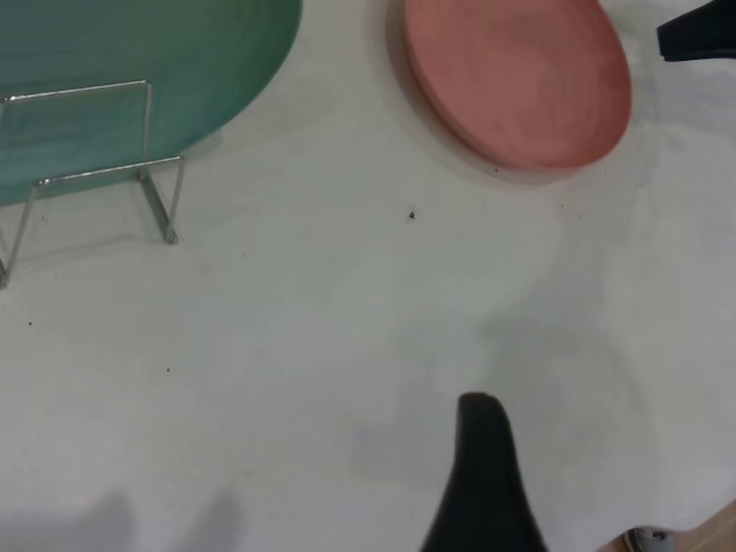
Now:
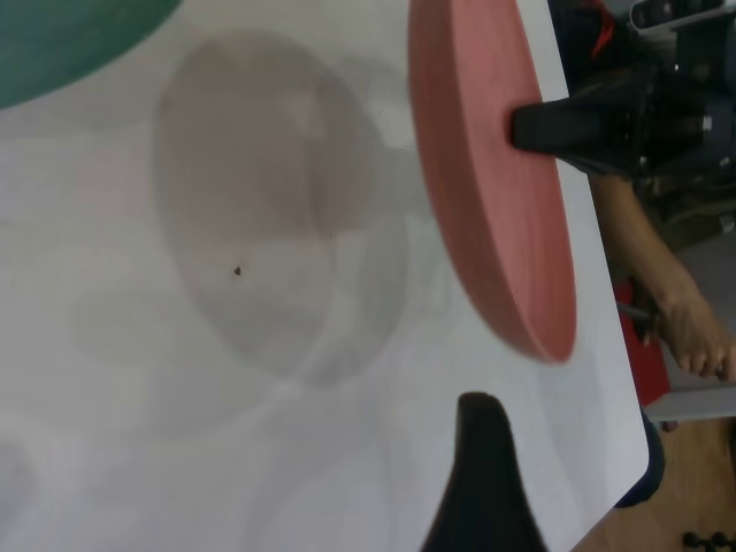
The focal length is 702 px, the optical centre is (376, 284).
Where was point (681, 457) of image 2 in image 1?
out of view
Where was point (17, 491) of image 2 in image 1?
[282, 388]
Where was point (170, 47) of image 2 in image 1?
[335, 65]
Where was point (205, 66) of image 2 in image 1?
[363, 71]
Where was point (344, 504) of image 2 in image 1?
[542, 399]
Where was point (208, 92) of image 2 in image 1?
[369, 90]
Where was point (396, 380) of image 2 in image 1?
[579, 294]
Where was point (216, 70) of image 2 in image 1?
[373, 72]
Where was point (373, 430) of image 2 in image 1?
[561, 338]
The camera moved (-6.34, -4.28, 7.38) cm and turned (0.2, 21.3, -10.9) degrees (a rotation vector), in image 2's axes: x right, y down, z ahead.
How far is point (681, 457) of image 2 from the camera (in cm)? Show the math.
In image 1: out of view, so can't triangulate
Estimated depth ~ 274.0 cm
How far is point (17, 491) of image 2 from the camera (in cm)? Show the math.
In image 1: (282, 388)
Lens distortion: small
Corrected for the turn = (282, 388) rotated by (-0.2, -21.3, 10.9) degrees = (-33, 355)
Shift in y = 355 - 491 = -136 px
Pixels from centre = 355 - 284 = 71 px
Depth = (focal length * move down - pixels from centre * move ahead) / shift = (702 * (-4.28) - 71 * 7.38) / (-136) = (-3004.56 - 523.98) / (-136) = -3528.54 / (-136) = 25.9 cm
